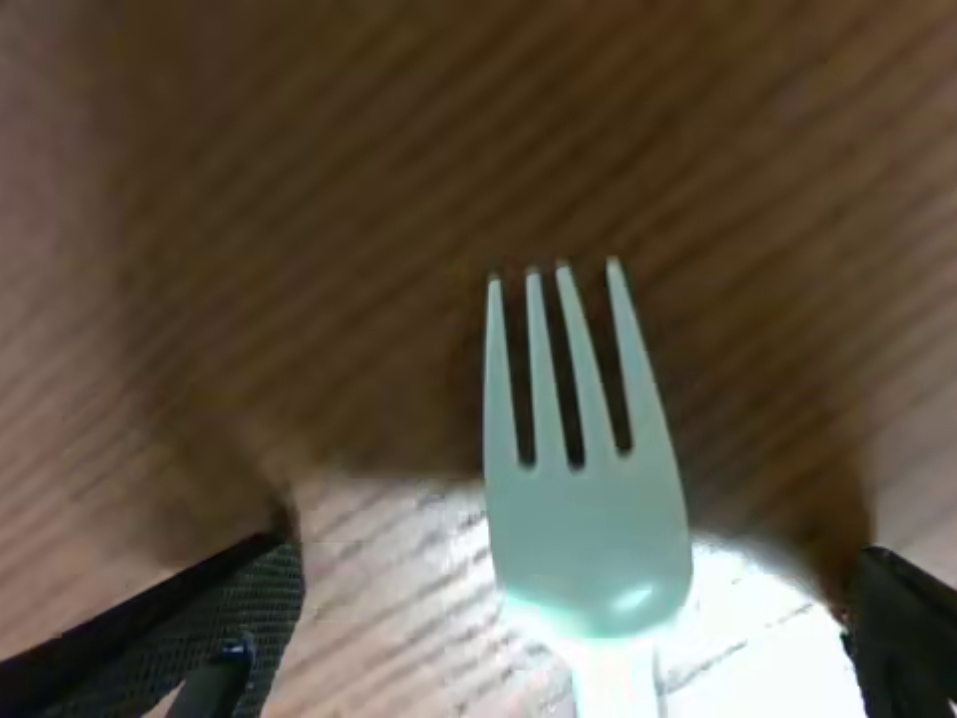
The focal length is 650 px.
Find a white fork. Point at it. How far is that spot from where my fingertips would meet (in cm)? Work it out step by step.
Where the fingertips would meet: pixel (564, 593), depth ≈ 9.5 cm
White fork: pixel (587, 525), depth ≈ 8.3 cm
Ahead = object depth - fingertip depth = 8.3 - 9.5 = -1.2 cm
Right of the fingertips ≈ 0.3 cm
Down from the fingertips ≈ -1.3 cm
Straight-line distance = √(ahead² + right² + down²) = √((-1.2)² + 0.3² + (-1.3)²) = 1.8 cm
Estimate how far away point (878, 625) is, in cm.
8.6
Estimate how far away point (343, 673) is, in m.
0.103
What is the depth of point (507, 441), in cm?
8.5
